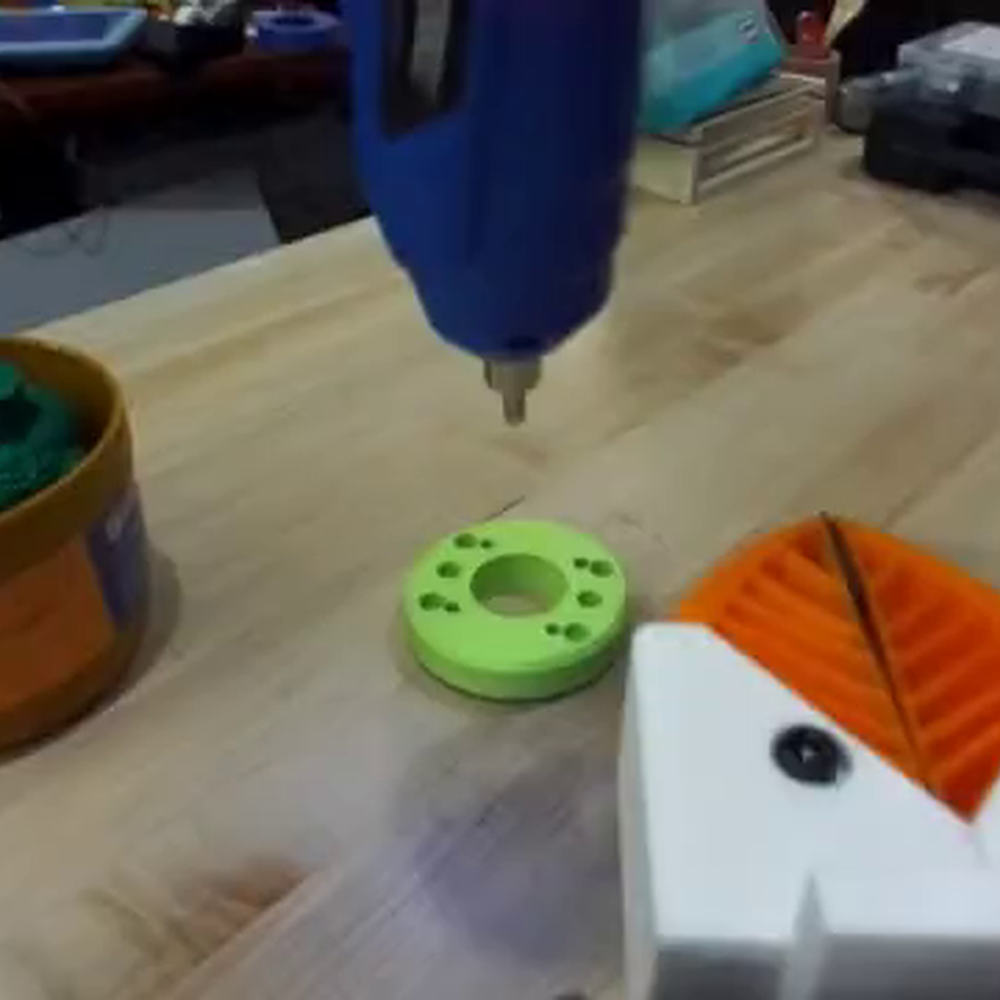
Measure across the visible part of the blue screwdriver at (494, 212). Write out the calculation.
Physical span ≈ 4.2 cm
Opposite edges: (376, 212), (623, 212)
Span in pixels = 623 - 376 = 247 px
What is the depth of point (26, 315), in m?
1.318
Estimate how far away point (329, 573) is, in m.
0.433
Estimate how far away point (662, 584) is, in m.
0.432
